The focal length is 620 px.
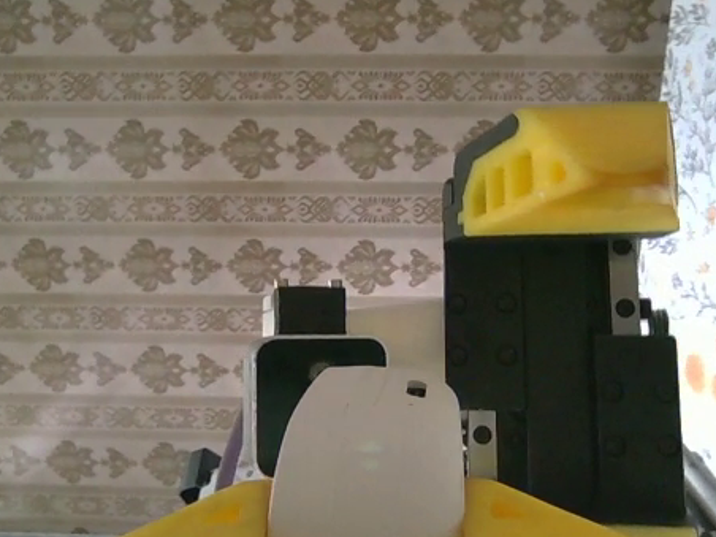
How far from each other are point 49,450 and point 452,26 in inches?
29.89

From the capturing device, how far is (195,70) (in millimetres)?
700

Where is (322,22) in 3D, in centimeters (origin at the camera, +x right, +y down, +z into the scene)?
(-3.9, -27.0, 68.3)

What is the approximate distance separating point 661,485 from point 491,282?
0.075 metres

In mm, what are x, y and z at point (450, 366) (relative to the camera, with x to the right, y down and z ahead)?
(29, 31, 192)

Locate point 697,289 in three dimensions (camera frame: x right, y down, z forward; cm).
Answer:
(29.4, 1.8, 53.3)

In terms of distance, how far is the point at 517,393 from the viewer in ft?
0.611

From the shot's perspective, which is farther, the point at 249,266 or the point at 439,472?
the point at 249,266

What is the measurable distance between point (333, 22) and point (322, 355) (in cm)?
58.0

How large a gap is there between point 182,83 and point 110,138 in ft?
0.362

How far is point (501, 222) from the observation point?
0.499ft

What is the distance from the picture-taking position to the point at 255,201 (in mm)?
739

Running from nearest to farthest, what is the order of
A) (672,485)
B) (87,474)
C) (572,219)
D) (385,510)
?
1. (385,510)
2. (572,219)
3. (672,485)
4. (87,474)

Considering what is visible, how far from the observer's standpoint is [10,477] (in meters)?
0.861

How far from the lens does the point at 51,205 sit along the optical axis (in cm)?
74.7

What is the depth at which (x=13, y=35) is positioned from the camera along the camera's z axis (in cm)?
69.4

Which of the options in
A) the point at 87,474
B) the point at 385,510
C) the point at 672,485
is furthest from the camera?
the point at 87,474

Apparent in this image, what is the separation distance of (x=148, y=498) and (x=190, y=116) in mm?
530

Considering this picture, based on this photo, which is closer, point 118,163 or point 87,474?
point 118,163

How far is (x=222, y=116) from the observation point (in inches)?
28.08

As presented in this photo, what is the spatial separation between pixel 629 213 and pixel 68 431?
87.1 centimetres

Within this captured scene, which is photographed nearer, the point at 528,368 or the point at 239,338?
the point at 528,368

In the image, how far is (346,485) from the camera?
0.282 ft
